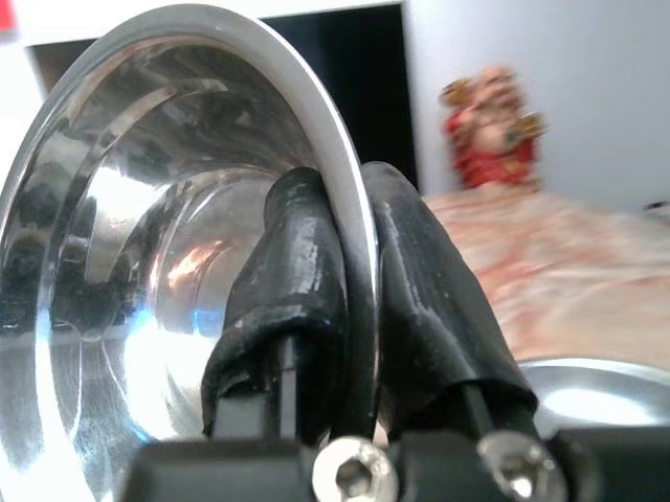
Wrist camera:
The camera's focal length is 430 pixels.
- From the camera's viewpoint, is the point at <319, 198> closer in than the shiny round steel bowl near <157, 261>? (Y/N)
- Y
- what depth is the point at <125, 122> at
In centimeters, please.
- 12.4cm
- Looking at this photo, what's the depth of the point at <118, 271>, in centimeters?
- 14.3cm
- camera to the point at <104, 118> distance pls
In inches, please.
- 4.8in
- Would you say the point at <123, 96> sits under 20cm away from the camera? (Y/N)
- Y
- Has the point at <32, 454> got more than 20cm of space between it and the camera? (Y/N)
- N
